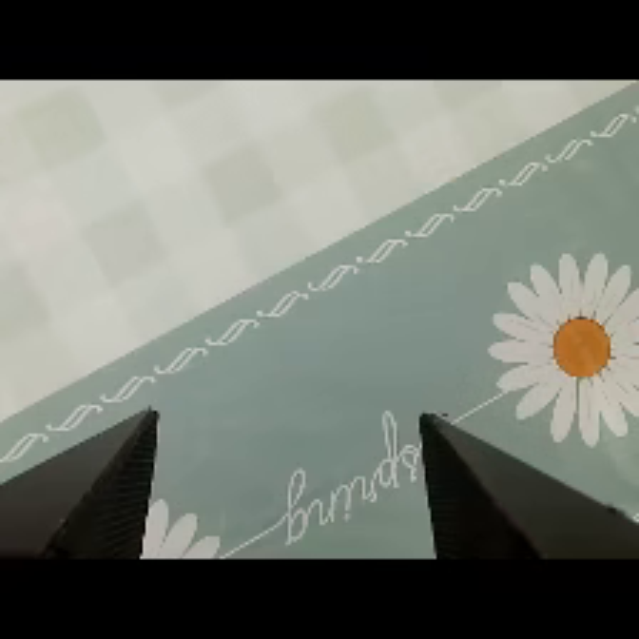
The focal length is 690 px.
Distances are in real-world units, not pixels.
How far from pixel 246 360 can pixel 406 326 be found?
0.10 m

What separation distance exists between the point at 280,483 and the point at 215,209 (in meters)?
0.17

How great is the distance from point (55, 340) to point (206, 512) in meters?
0.14

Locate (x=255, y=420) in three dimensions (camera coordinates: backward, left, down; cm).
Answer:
(-41.4, 2.6, 5.4)

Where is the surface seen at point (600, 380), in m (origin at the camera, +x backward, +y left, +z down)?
(-0.443, -0.196, 0.032)

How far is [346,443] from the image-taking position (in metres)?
0.42

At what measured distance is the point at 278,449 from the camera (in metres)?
0.41

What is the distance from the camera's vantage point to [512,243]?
43.9cm

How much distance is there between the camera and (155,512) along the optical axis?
1.323ft

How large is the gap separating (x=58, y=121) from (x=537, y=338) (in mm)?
324

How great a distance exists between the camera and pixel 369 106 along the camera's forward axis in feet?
1.41

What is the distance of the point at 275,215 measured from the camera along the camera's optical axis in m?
0.42

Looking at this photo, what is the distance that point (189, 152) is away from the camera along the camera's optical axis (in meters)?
0.42

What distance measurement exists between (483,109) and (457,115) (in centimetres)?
1.8

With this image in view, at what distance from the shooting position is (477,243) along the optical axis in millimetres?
436

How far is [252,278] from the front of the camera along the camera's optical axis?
418 millimetres

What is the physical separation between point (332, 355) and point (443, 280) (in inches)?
3.36

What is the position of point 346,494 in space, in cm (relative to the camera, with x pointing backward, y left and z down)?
(-41.8, -3.0, 10.0)
